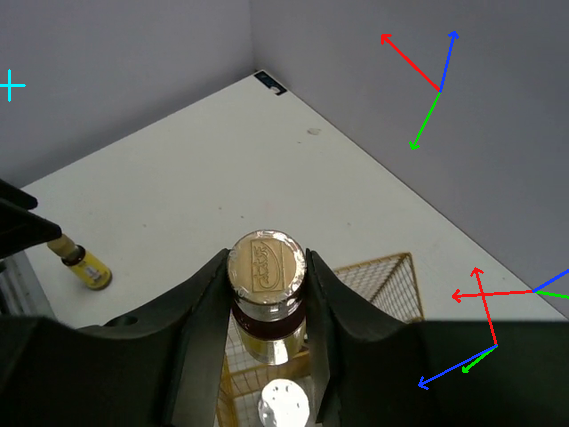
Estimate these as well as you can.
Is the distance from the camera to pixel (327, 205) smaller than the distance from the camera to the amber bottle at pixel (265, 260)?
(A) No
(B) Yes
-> A
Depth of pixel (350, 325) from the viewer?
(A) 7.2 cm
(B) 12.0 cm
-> A
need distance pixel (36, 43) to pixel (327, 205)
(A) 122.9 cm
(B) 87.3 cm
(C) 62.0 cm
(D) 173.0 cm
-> C
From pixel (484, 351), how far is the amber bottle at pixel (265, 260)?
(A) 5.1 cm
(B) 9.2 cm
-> B
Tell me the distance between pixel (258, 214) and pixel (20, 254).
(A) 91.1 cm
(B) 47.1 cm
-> B
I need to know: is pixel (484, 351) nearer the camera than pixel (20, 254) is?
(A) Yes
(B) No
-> A
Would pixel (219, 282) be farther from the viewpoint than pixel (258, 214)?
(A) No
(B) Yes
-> A
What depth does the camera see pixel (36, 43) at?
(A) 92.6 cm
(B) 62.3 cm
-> B
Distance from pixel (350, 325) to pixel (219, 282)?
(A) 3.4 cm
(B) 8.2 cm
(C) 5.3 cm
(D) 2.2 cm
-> C
